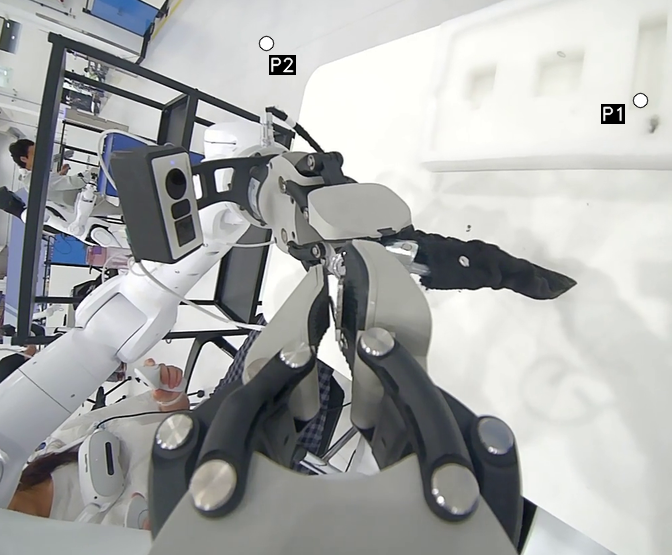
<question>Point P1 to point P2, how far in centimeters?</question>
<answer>232.4</answer>
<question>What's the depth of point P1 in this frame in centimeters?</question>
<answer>27.5</answer>
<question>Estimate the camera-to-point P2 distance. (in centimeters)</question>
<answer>200.1</answer>
